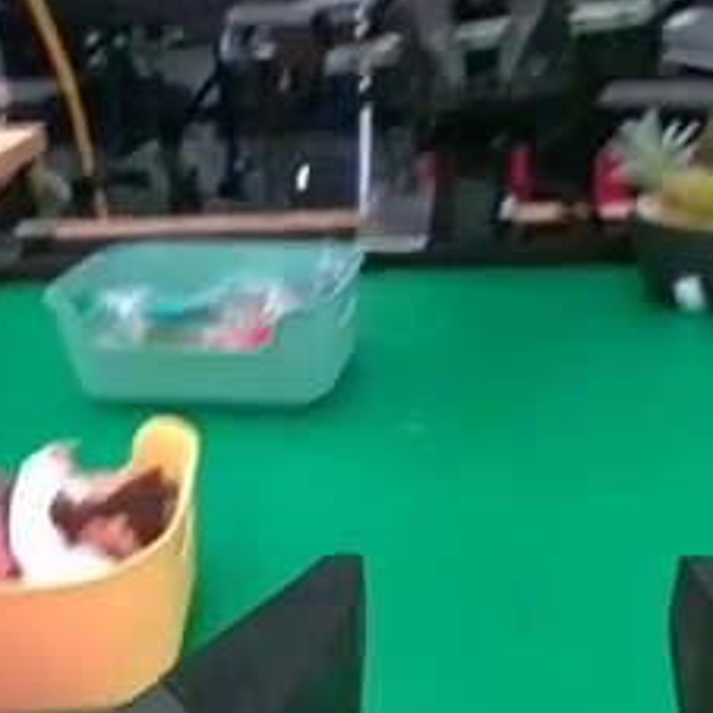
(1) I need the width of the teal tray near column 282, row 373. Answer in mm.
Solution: 149 mm
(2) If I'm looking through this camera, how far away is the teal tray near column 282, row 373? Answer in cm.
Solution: 50.5 cm
